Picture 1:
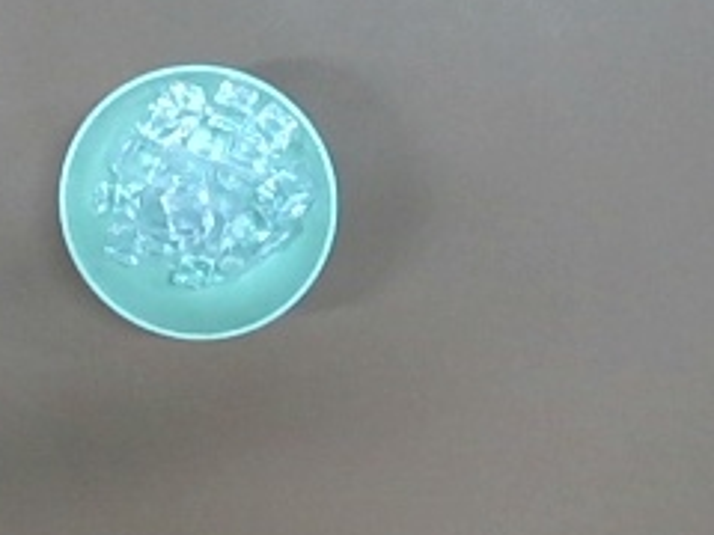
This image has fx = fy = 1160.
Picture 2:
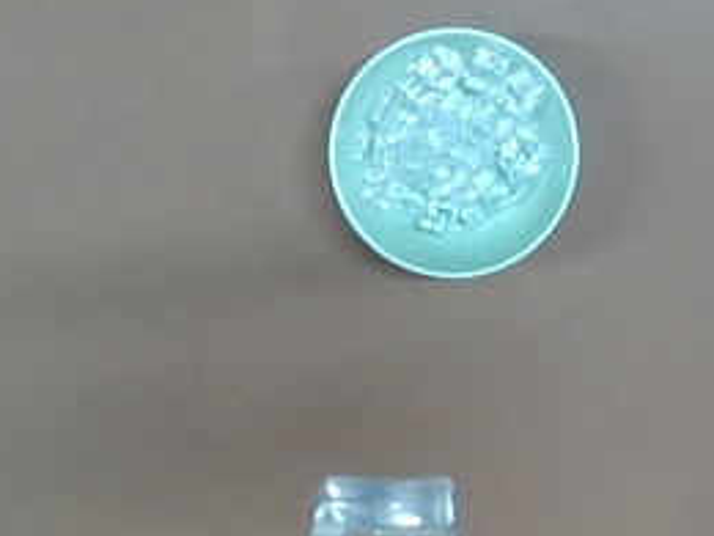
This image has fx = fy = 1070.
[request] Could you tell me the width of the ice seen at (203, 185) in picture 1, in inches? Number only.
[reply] 3.9
